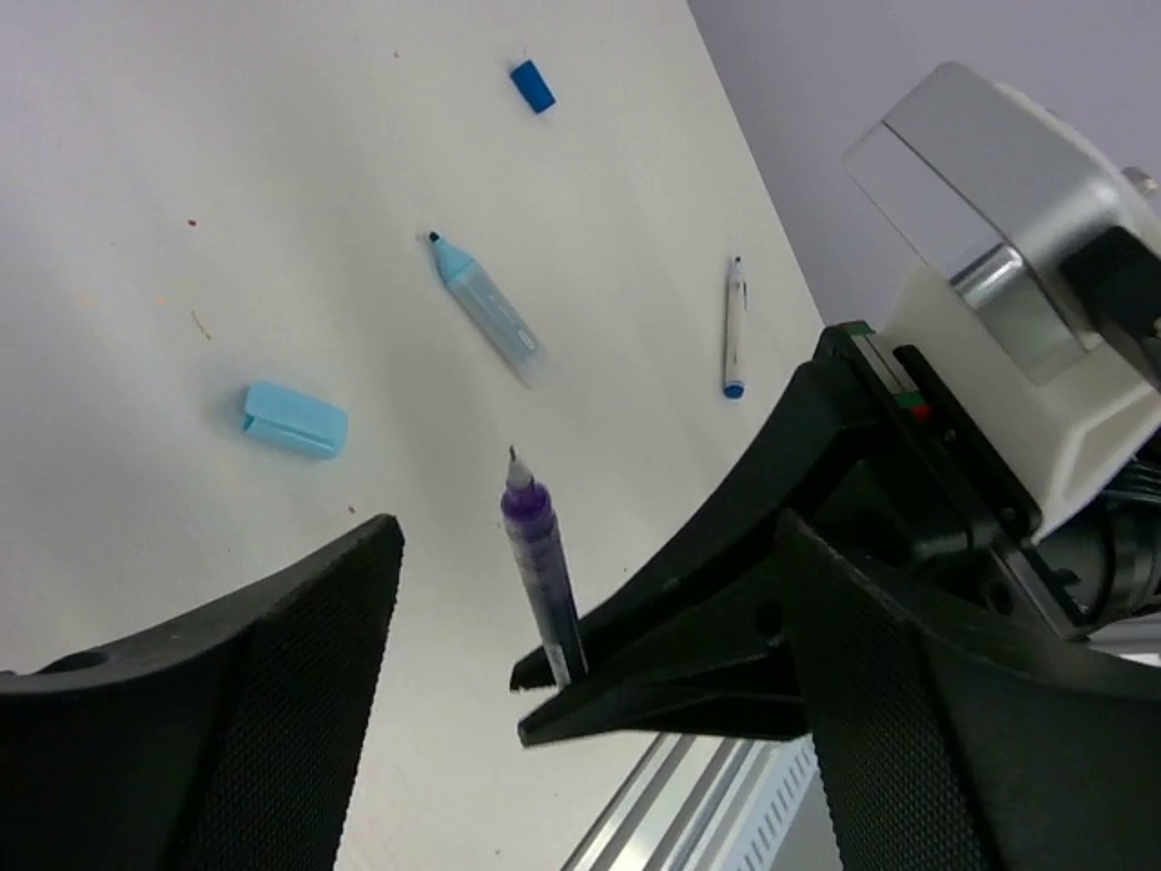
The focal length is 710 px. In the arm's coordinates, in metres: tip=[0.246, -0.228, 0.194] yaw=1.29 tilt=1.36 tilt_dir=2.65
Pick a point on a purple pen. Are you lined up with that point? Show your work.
Purple pen: pixel (526, 503)
Where the gripper would land if lowered straight down: (249, 619)
Offset right in the image ≈ -0.023 m (as if seen from straight overhead; perspective puts the point's pixel right of the landing spot)
Offset up in the image ≈ -0.002 m
Image right, in the arm's axes = (cos(yaw), sin(yaw)) = (cos(1.29), sin(1.29)) = (0.277, 0.961)
Image up, in the arm's axes = (-sin(yaw), cos(yaw)) = (-0.961, 0.277)
Move = offset right × image right + offset up × image up = -0.023 × (0.277, 0.961) + (-0.002) × (-0.961, 0.277) = (-0.004, -0.023) m
Target = tip + move = (0.246, -0.228) + (-0.004, -0.023) = (0.242, -0.251) m
Distance to move = √((-0.004)² + (-0.023)²) = 0.023 m
Lined up (within 0.02 m)? 0.023 ≥ 0.02, so no
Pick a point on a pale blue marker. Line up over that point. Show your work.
Pale blue marker: pixel (465, 280)
Where the gripper would land if lowered straight down: (249, 619)
Offset right in the image ≈ 0.074 m
Offset up in the image ≈ 0.185 m
Image right, in the arm's axes = (cos(yaw), sin(yaw)) = (cos(1.29), sin(1.29)) = (0.277, 0.961)
Image up, in the arm's axes = (-sin(yaw), cos(yaw)) = (-0.961, 0.277)
Move = offset right × image right + offset up × image up = 0.074 × (0.277, 0.961) + 0.185 × (-0.961, 0.277) = (-0.157, 0.122) m
Target = tip + move = (0.246, -0.228) + (-0.157, 0.122) = (0.089, -0.106) m
Distance to move = √((-0.157)² + 0.122²) = 0.199 m
Already lined up (within 0.02 m)? 0.199 ≥ 0.02, so no
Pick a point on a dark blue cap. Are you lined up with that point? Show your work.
Dark blue cap: pixel (530, 82)
Where the gripper would land if lowered straight down: (249, 619)
Offset right in the image ≈ 0.108 m
Offset up in the image ≈ 0.355 m
Image right, in the arm's axes = (cos(yaw), sin(yaw)) = (cos(1.29), sin(1.29)) = (0.277, 0.961)
Image up, in the arm's axes = (-sin(yaw), cos(yaw)) = (-0.961, 0.277)
Move = offset right × image right + offset up × image up = 0.108 × (0.277, 0.961) + 0.355 × (-0.961, 0.277) = (-0.311, 0.202) m
Target = tip + move = (0.246, -0.228) + (-0.311, 0.202) = (-0.065, -0.026) m
Distance to move = √((-0.311)² + 0.202²) = 0.371 m
Lined up (within 0.02 m)? 0.371 ≥ 0.02, so no
